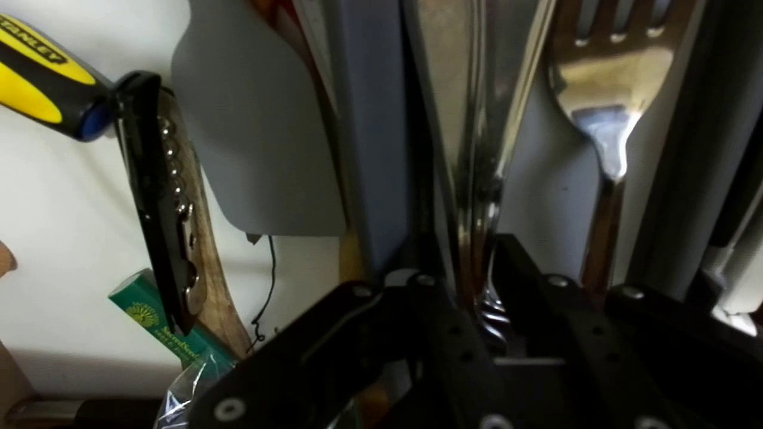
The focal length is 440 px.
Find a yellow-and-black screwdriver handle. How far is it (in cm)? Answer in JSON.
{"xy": [51, 80], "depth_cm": 15.6}
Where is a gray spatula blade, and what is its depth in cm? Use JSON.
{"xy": [257, 131], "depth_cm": 16.4}
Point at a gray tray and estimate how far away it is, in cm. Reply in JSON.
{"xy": [372, 131], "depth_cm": 12.7}
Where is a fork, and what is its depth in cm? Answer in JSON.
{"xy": [610, 120], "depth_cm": 14.6}
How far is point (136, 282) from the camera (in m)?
0.22
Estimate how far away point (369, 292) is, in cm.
11.8
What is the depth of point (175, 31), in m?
0.16
